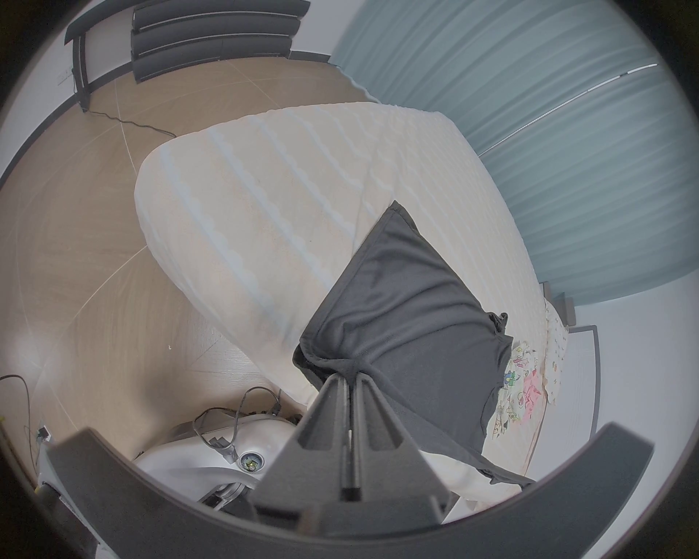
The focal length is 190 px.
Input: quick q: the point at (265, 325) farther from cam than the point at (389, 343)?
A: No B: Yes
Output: A
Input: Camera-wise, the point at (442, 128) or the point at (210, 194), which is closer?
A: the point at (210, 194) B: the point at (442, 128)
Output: A
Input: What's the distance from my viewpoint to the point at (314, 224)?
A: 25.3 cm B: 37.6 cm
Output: A
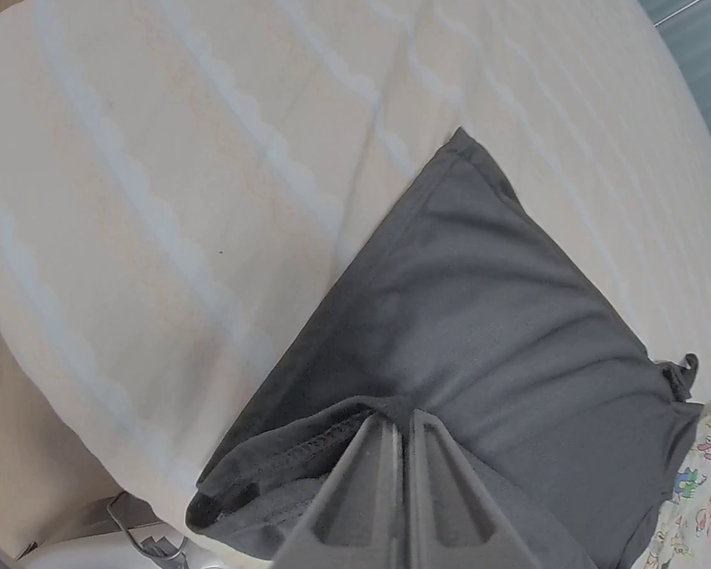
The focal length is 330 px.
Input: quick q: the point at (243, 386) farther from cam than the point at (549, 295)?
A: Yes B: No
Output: B
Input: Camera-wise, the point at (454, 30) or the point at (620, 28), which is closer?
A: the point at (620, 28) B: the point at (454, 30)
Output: B
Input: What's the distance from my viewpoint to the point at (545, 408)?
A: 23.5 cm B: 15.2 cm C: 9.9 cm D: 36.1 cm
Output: A
